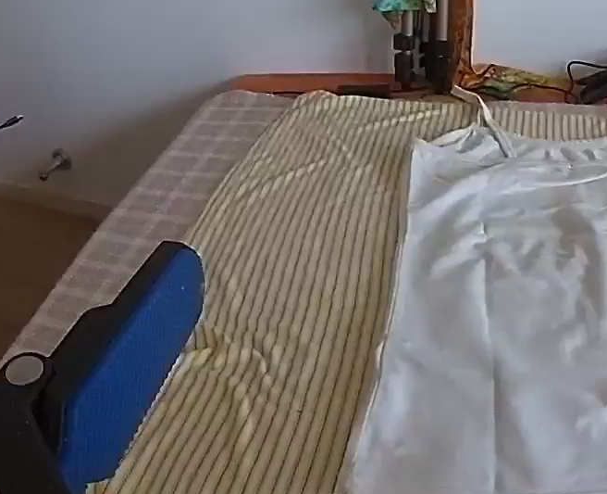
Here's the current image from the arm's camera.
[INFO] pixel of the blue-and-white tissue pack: No blue-and-white tissue pack in view.
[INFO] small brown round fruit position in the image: No small brown round fruit in view.
